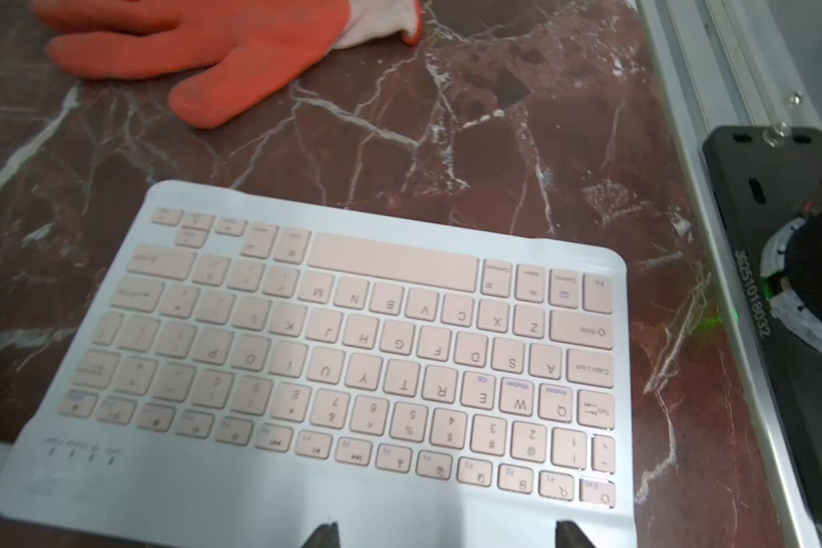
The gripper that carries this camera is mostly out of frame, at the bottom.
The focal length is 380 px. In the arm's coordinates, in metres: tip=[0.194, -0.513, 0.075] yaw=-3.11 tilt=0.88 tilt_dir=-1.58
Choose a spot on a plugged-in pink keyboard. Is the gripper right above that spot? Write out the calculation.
Plugged-in pink keyboard: pixel (358, 352)
Going straight down, the gripper lands at: (439, 523)
Error right in the picture ≈ -0.036 m
Error up in the picture ≈ 0.065 m
Picture right, in the arm's axes = (cos(yaw), sin(yaw)) = (cos(-3.11), sin(-3.11)) = (-1.000, -0.032)
Picture up, in the arm's axes = (-sin(yaw), cos(yaw)) = (0.032, -1.000)
Move = error right × picture right + error up × picture up = -0.036 × (-1.000, -0.032) + 0.065 × (0.032, -1.000) = (0.038, -0.064) m
New position = tip + move = (0.194, -0.513) + (0.038, -0.064) = (0.232, -0.577) m
Distance to move = √(0.038² + (-0.064)²) = 0.074 m
Lined up (within 0.02 m)? 0.074 ≥ 0.02, so no
